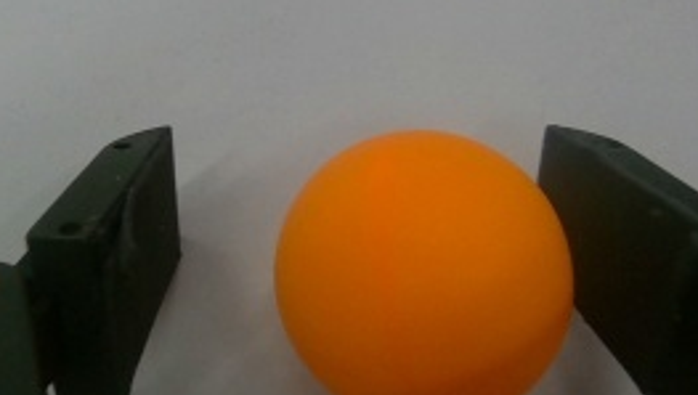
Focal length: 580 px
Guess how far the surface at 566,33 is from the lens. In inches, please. 5.2 inches
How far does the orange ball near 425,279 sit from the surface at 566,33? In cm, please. 8.6 centimetres
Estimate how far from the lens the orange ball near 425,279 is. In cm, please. 7.0 centimetres
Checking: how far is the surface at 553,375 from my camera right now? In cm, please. 10.0 centimetres
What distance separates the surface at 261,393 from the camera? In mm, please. 96 millimetres
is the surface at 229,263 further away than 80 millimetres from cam yes
